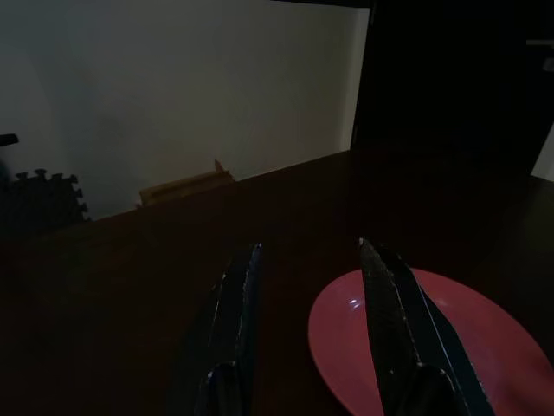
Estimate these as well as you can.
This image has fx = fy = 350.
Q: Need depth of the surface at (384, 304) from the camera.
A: 85 millimeters.
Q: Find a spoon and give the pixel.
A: I'd need a view that shows the spoon, and this one doesn't.
